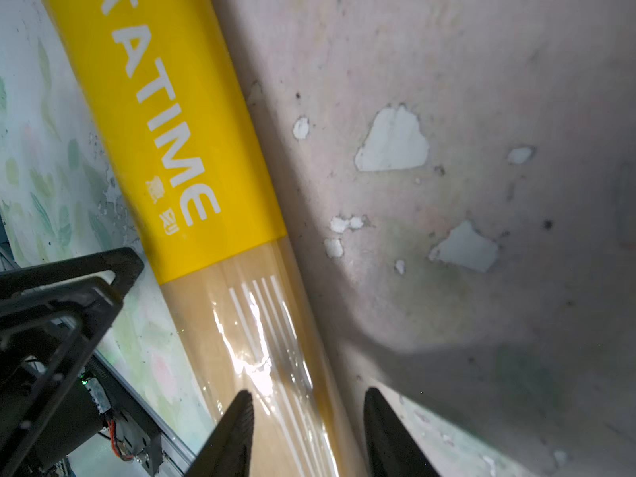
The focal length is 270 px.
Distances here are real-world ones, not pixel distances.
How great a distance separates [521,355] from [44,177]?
338mm

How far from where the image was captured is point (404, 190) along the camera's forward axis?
8.3cm

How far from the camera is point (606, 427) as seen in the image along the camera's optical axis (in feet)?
0.24

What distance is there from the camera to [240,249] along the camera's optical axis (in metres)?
0.10

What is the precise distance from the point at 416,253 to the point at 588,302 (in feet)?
0.13

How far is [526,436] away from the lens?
3.26 inches

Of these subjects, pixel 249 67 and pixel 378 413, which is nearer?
pixel 378 413

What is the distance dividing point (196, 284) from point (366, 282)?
6.6cm

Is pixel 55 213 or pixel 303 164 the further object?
pixel 55 213

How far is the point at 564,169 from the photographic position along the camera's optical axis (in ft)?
0.21

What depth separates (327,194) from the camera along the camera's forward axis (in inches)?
3.78

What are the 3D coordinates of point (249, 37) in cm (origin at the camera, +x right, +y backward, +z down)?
(-2.4, -9.7, -6.6)

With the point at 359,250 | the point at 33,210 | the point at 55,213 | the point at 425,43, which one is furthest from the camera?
the point at 33,210

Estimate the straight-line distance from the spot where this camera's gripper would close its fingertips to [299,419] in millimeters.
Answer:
17

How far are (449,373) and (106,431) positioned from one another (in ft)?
1.22

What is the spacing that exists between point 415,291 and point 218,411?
0.10 metres

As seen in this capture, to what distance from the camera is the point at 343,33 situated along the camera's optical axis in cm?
8.1

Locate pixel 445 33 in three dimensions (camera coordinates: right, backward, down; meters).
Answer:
(0.031, -0.070, -0.047)

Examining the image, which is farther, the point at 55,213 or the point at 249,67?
the point at 55,213

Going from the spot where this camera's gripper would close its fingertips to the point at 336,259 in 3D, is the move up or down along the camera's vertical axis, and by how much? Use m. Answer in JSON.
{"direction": "up", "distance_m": 0.046}

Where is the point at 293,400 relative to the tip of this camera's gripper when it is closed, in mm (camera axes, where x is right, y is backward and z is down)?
(-4, -10, 5)

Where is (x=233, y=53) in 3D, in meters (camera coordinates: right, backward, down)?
(-0.032, -0.102, -0.065)

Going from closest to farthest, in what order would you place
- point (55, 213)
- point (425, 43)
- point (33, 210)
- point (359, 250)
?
point (425, 43) → point (359, 250) → point (55, 213) → point (33, 210)

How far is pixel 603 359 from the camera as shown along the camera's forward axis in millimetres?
70

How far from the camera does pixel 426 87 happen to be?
0.245 feet

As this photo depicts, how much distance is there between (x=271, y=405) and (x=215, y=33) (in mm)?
130

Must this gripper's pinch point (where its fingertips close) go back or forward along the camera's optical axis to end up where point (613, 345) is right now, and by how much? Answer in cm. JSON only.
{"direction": "back", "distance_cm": 2.4}
